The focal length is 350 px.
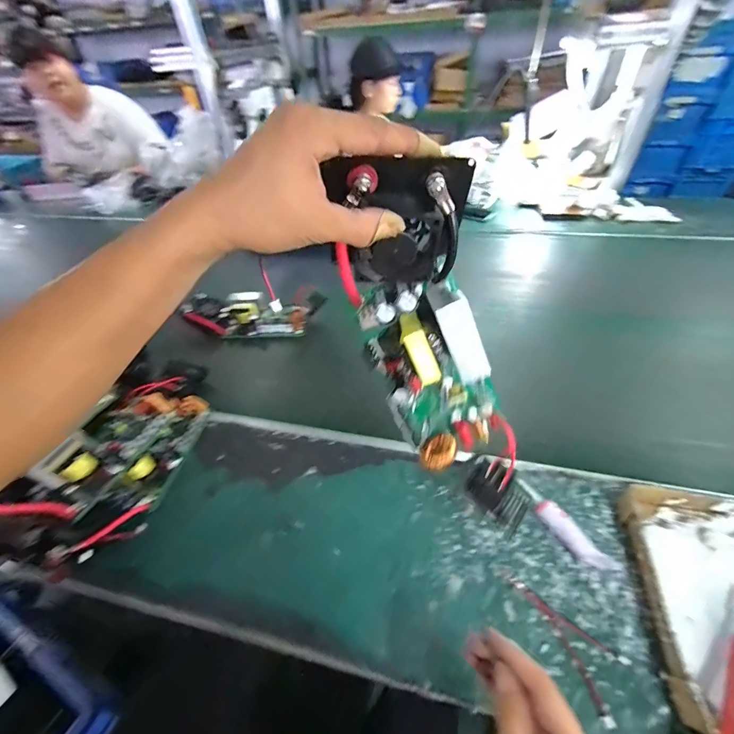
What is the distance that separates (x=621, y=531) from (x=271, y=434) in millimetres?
515

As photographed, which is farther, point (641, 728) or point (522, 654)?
point (641, 728)

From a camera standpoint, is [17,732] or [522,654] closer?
[522,654]

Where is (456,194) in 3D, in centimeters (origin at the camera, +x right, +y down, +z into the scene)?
(6.1, -11.8, 24.1)

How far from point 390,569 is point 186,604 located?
0.250 m

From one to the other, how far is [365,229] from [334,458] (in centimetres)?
41.2

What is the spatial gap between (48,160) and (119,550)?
2.076m

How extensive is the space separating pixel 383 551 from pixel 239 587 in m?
0.187

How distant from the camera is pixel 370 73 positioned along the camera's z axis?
134.2 centimetres

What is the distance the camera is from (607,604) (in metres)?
0.400

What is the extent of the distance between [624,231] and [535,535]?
1038 millimetres

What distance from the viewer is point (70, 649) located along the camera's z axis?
2.499ft

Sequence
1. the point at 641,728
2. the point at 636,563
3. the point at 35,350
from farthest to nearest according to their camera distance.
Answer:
1. the point at 636,563
2. the point at 641,728
3. the point at 35,350

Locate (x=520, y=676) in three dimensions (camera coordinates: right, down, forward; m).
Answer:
(0.108, 0.217, 0.248)

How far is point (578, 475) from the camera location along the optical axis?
509 mm

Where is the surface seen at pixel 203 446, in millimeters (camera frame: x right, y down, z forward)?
(-272, 132, 587)

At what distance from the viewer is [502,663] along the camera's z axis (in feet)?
0.848

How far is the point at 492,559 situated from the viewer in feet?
1.445

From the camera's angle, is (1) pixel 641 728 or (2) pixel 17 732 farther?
(2) pixel 17 732

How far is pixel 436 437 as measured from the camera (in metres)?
0.369

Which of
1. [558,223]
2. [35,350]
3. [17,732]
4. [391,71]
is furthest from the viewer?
[391,71]

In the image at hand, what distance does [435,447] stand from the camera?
1.182 ft

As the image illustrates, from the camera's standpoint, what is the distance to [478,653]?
27.4 centimetres
